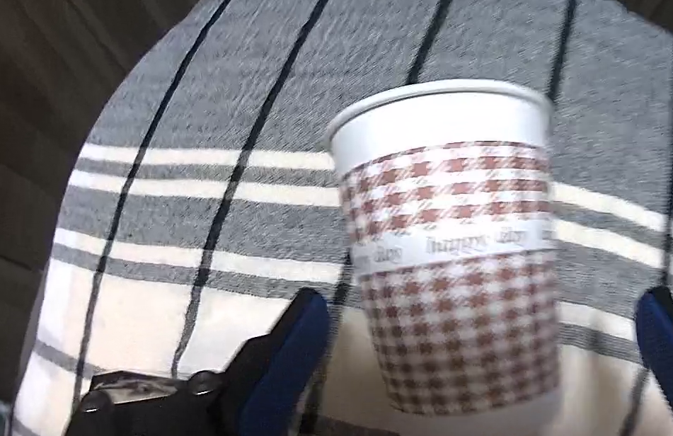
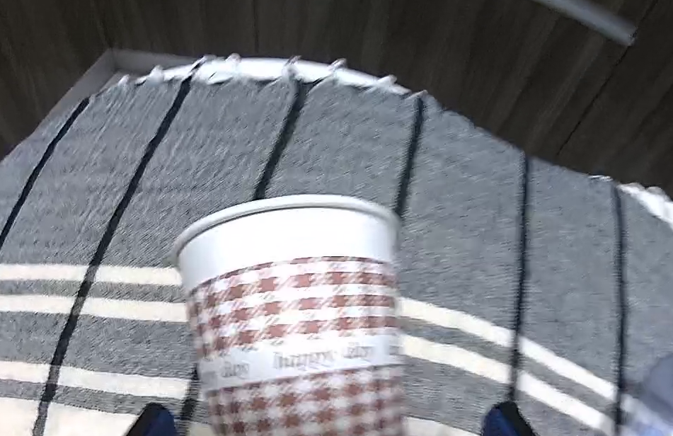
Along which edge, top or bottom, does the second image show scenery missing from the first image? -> Top.
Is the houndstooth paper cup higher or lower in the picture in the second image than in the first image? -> Lower.
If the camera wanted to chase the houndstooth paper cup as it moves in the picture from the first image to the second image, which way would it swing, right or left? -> Left.
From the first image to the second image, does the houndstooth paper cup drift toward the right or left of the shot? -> Left.
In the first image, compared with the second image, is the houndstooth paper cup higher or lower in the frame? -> Higher.
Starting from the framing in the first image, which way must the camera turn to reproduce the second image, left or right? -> Right.
